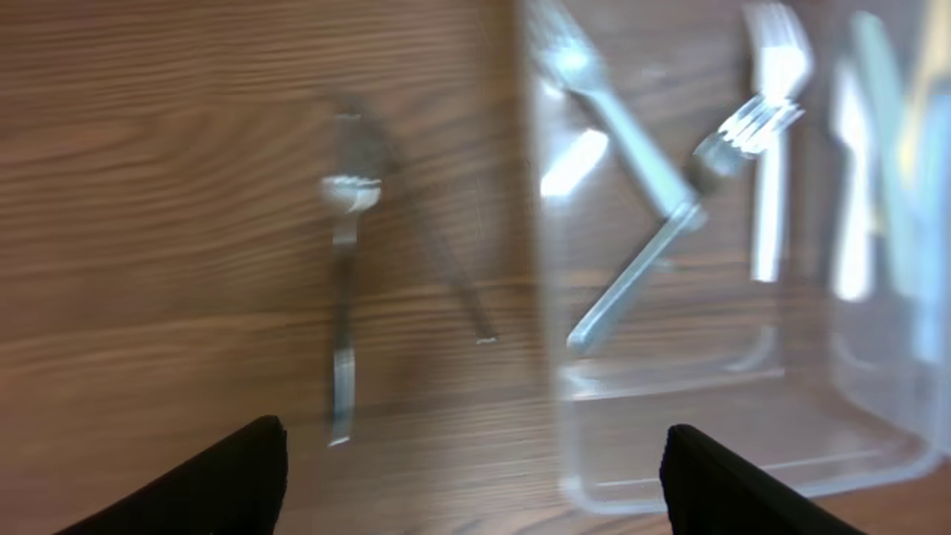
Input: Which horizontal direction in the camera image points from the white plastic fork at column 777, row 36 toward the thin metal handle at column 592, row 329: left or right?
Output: left
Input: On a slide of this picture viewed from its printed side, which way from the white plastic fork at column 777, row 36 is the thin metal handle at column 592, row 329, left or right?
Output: left
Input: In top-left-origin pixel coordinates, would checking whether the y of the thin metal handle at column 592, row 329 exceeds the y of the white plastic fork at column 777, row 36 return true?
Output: yes
